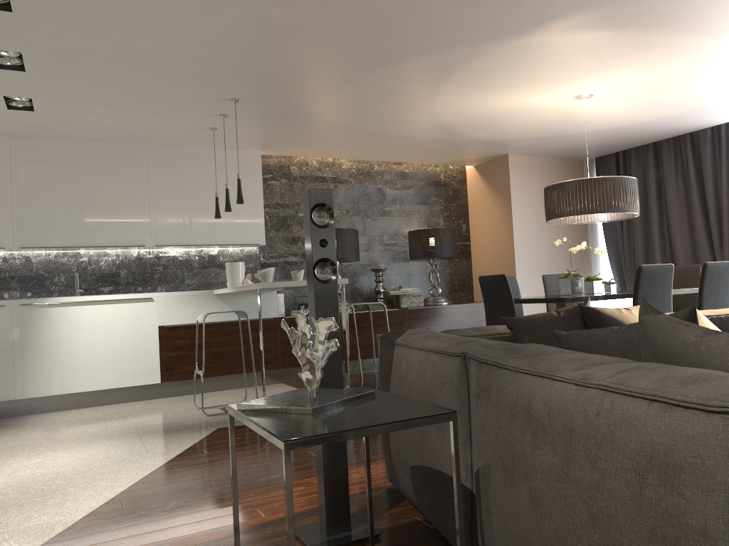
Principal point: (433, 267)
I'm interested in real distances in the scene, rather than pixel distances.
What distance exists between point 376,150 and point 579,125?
2.25m

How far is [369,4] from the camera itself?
3526 millimetres

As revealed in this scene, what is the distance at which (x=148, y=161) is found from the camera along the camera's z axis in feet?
20.6

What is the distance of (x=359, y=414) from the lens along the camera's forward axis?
1.62 meters

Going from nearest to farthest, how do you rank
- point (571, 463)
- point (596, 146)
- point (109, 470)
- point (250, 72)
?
point (571, 463)
point (109, 470)
point (250, 72)
point (596, 146)

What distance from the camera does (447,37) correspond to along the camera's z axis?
4047 mm

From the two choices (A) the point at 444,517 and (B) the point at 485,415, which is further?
(A) the point at 444,517

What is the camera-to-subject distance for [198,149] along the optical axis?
6.51 metres

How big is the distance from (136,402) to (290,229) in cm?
253

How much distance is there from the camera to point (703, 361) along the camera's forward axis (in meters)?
1.38

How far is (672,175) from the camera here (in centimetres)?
762

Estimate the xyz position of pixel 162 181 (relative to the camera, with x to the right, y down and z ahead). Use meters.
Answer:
(-2.73, -0.86, 6.32)

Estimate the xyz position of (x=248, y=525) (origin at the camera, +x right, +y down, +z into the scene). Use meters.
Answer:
(-0.72, 1.01, 2.44)

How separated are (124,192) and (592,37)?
461 centimetres

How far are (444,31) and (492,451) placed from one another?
3.04m

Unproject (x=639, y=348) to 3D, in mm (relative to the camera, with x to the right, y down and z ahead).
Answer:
(527, 210, 1600)

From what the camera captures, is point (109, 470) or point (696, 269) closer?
point (109, 470)

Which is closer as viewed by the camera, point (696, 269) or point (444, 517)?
point (444, 517)

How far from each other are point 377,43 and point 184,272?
149 inches

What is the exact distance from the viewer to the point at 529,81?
5021 millimetres

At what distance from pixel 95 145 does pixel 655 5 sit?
514cm

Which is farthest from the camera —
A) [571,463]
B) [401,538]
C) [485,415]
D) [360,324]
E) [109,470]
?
[360,324]

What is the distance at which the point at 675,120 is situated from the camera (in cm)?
656
